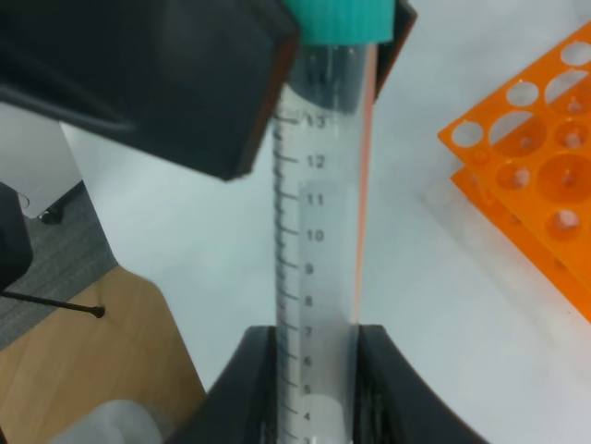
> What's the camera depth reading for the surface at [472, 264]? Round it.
About 13in from the camera.
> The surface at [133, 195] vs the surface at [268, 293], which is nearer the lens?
It looks like the surface at [268, 293] is nearer.
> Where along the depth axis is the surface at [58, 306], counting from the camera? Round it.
Somewhere near 52in.
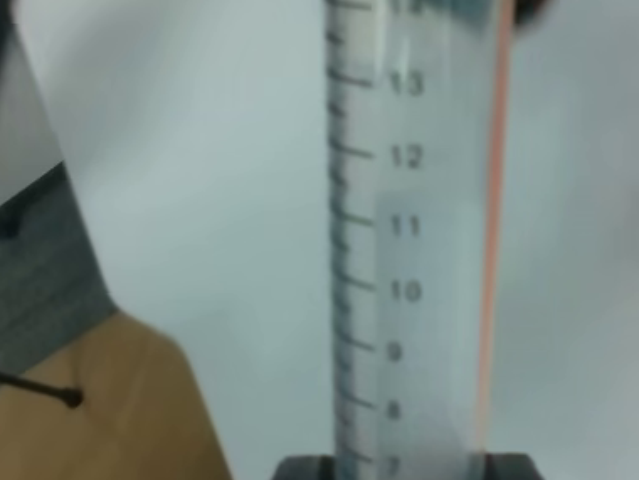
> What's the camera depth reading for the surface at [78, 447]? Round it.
About 52in from the camera.
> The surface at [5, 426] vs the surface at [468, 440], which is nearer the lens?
It looks like the surface at [468, 440] is nearer.
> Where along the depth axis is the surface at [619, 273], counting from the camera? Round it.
Somewhere near 14in.
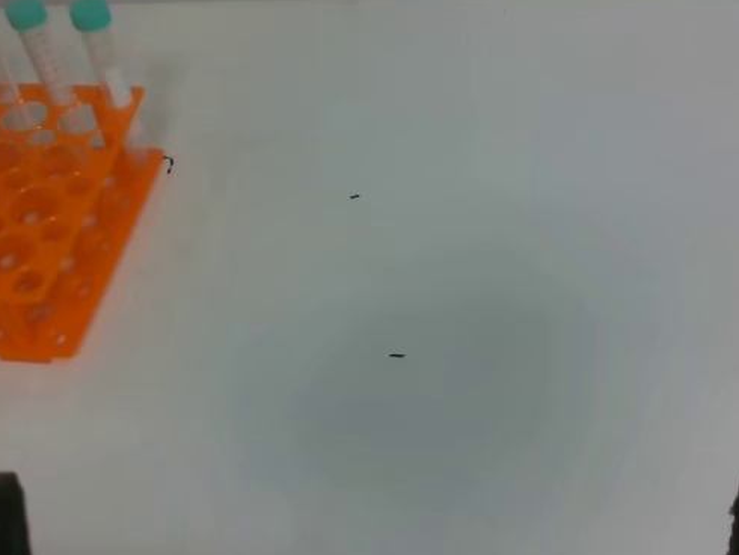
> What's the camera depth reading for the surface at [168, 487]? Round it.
About 17in from the camera.
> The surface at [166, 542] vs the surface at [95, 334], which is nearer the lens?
It looks like the surface at [166, 542] is nearer.
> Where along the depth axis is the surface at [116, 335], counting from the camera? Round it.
Somewhere near 20in.
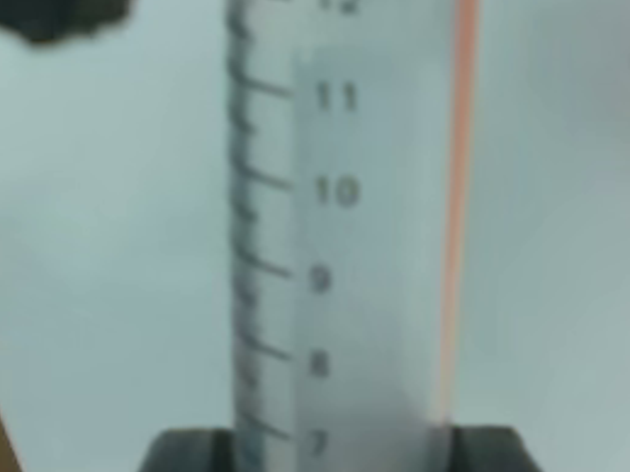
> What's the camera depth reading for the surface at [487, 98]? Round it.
About 15in from the camera.
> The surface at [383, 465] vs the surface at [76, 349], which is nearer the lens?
It looks like the surface at [383, 465] is nearer.
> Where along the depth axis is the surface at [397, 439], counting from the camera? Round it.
Somewhere near 4in.
